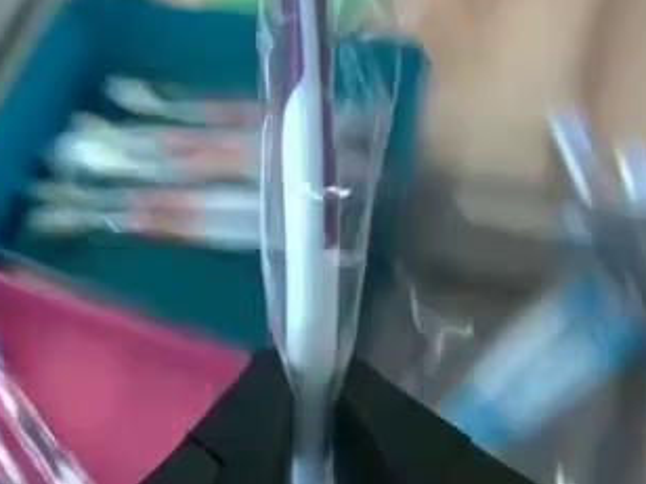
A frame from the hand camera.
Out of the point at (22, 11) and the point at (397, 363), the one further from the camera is the point at (22, 11).
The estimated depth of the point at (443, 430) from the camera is 79 mm.
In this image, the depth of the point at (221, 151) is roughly 404 mm.
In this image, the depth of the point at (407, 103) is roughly 370 mm.
